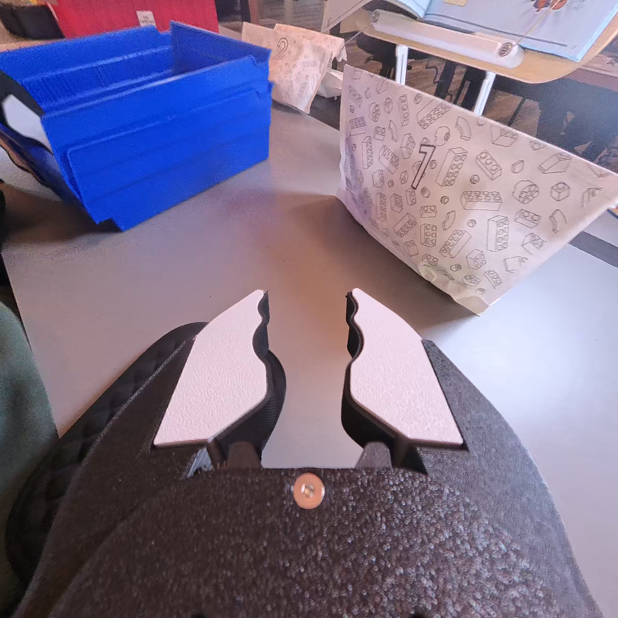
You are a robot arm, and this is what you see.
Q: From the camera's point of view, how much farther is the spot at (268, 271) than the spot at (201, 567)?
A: 25.8 cm
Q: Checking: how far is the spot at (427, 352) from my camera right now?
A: 8.8 cm
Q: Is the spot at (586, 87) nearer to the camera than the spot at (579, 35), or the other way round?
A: The spot at (579, 35)
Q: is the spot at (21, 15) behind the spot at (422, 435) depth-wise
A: Yes
